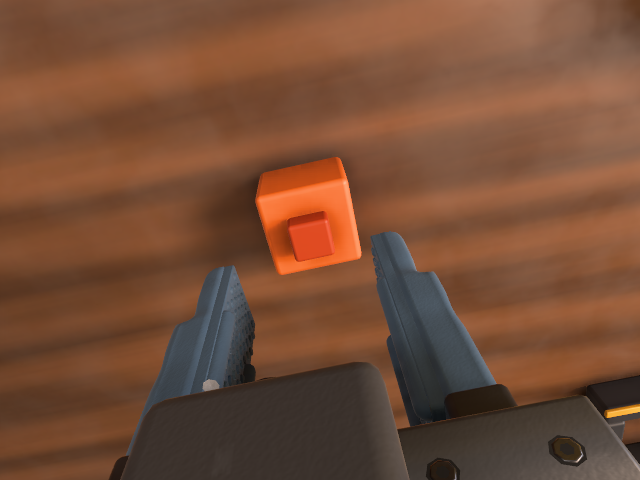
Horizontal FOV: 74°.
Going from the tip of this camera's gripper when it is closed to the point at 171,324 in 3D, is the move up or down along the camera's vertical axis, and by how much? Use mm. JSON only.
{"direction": "down", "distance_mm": 41}

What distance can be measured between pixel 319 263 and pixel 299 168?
0.052 meters

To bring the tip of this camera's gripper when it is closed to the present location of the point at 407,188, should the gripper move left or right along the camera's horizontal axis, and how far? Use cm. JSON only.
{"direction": "right", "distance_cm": 5.5}

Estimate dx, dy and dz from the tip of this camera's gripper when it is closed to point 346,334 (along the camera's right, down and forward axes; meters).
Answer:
(0.022, 0.050, 0.140)

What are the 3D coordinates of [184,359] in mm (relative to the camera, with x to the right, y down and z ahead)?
(-35, 31, 111)

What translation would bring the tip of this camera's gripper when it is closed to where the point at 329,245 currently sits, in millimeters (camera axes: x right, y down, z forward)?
(8, -13, 47)

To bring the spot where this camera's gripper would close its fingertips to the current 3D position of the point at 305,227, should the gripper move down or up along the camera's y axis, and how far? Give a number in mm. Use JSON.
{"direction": "up", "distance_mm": 21}

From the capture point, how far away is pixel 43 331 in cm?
28.2

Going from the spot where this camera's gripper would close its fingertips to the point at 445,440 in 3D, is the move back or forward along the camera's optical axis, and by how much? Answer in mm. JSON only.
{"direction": "back", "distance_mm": 92}

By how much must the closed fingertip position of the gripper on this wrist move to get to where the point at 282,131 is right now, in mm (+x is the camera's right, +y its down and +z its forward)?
(-16, -74, 73)

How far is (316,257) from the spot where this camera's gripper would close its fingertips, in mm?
51

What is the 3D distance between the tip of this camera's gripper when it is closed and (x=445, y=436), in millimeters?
95

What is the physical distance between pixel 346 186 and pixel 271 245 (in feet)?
0.159

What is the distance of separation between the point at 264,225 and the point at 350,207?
4.3 centimetres

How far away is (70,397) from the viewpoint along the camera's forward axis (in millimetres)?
310

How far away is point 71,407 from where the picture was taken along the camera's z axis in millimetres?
315

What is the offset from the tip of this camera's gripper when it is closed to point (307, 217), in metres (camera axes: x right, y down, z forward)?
(-0.002, -0.026, 0.047)

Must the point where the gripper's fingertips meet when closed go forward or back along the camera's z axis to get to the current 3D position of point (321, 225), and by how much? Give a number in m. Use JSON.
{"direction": "forward", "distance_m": 0.042}

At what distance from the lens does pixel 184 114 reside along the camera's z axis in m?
0.223

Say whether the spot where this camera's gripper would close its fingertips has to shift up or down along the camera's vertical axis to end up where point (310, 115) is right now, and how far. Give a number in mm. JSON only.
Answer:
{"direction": "up", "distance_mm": 81}
